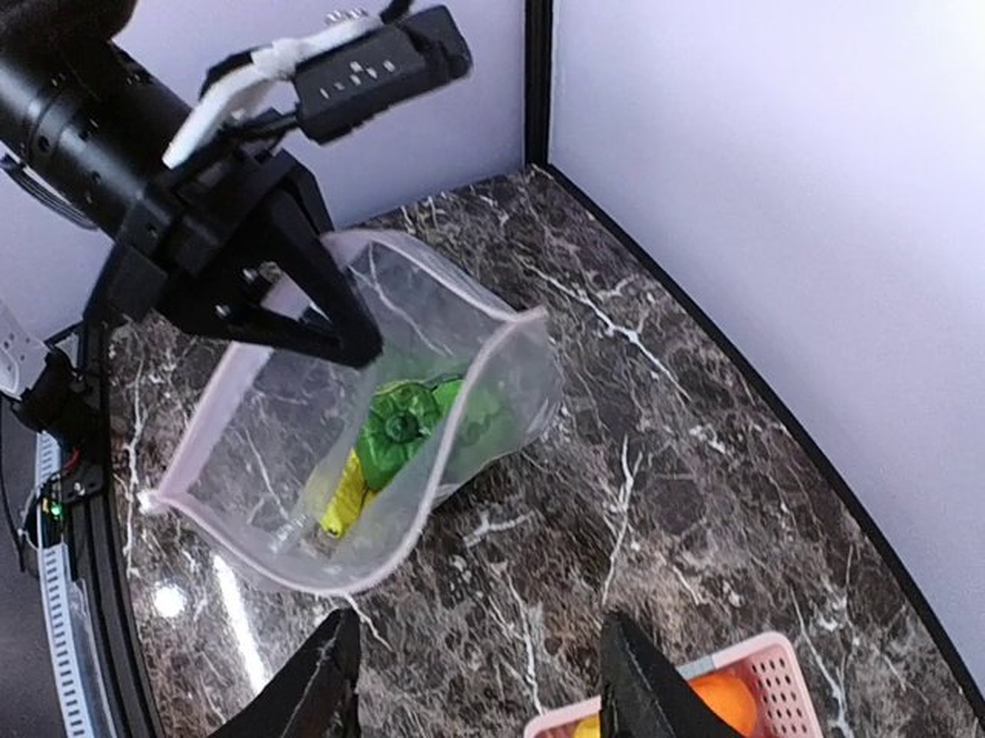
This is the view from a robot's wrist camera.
Relative to where the gripper currently aims, the pink slotted basket at (x=764, y=660) lies 227 mm right and 266 mm down.
Moving straight along its axis, the tool tip reaches the level of the pink slotted basket at (x=764, y=660) after 141 mm.
